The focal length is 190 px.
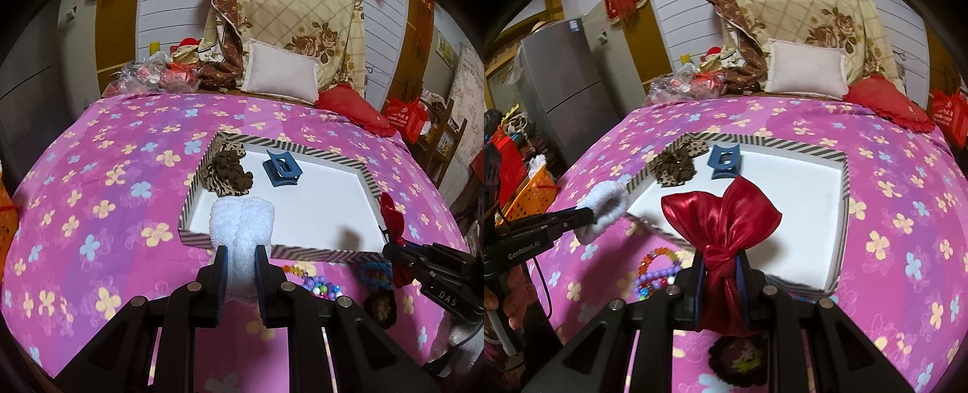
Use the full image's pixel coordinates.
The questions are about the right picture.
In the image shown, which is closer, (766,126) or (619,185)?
(619,185)

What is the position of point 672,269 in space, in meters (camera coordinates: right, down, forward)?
(-0.051, 0.071, 0.198)

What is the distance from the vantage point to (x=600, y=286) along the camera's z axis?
0.692ft

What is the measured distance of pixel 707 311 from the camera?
94mm

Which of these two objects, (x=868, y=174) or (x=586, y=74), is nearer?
(x=868, y=174)

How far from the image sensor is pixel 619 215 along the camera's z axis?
7.65 inches

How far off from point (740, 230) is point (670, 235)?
0.12 metres

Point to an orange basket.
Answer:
(529, 197)

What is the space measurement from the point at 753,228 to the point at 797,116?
41.7 centimetres

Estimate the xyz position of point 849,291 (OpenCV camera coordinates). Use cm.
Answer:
(14.0, 9.0, 14.4)

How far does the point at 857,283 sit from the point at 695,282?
18.1cm

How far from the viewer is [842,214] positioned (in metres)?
0.19

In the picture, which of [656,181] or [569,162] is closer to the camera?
[656,181]

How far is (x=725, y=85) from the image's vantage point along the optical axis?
79.3 cm

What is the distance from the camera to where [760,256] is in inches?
7.89

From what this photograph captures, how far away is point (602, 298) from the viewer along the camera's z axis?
197 millimetres

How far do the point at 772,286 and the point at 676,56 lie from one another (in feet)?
4.66

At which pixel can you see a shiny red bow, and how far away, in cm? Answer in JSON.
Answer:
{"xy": [723, 212], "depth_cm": 12.0}

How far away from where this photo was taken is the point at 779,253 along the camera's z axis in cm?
19.7
